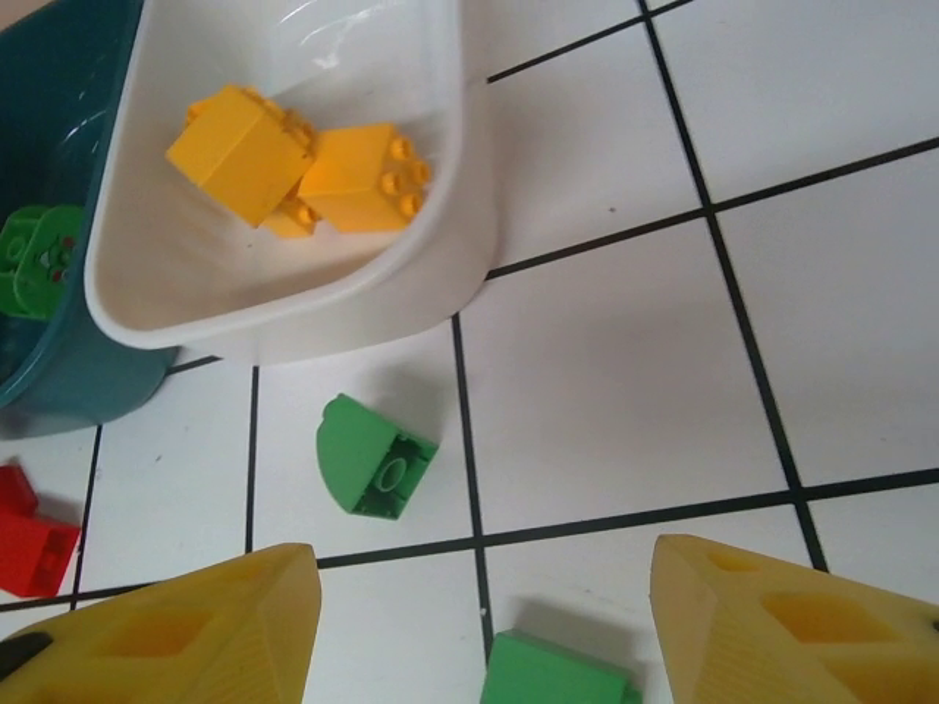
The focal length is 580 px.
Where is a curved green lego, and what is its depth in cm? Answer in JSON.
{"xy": [373, 462], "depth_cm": 18.7}
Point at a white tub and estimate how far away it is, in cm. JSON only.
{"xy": [178, 275], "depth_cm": 26.0}
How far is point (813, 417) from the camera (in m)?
0.171
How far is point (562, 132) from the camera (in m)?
0.239
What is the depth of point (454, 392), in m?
0.220
